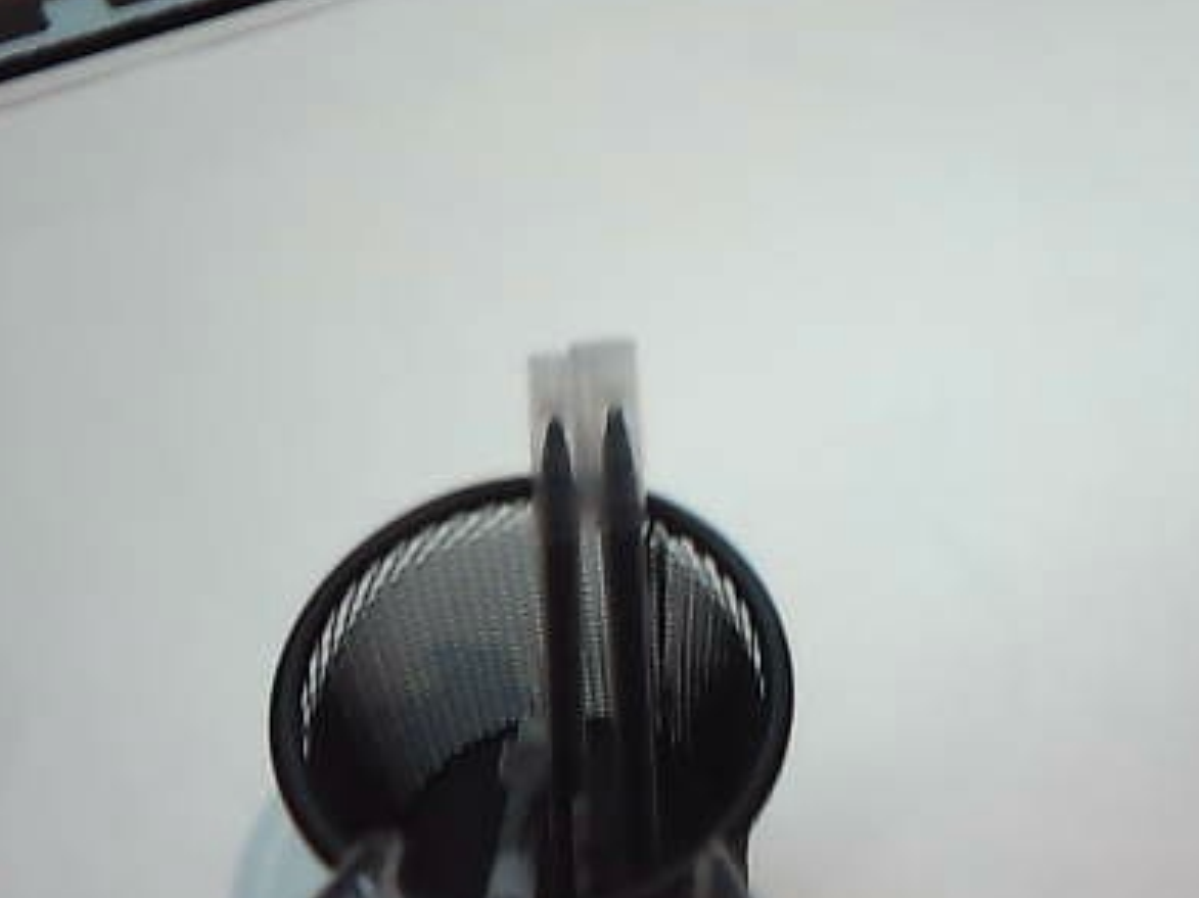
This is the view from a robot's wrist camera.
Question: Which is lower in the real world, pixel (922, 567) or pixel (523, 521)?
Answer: It's pixel (922, 567).

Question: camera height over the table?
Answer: It's 31.5 centimetres up.

